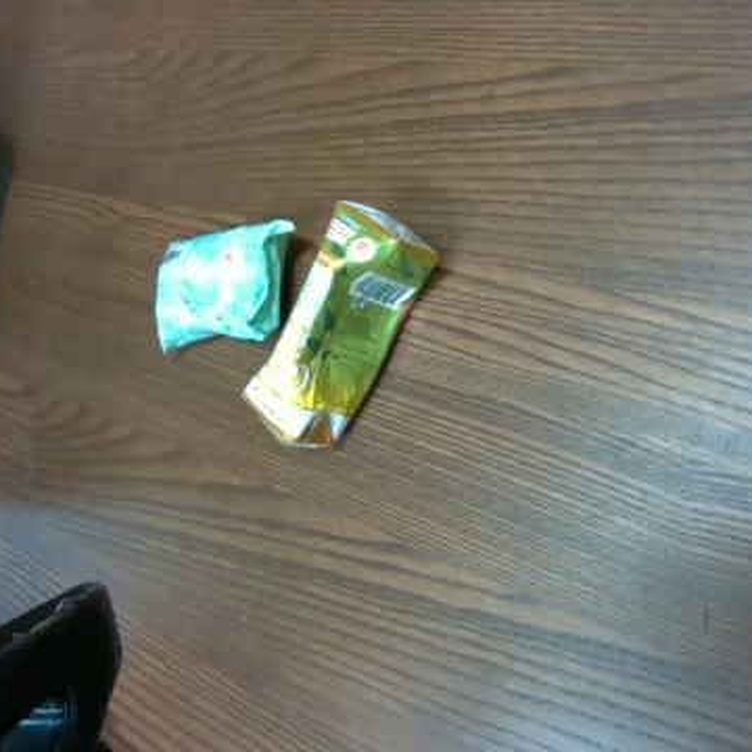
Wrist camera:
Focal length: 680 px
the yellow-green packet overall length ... 13.5 cm
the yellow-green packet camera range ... 36.6 cm
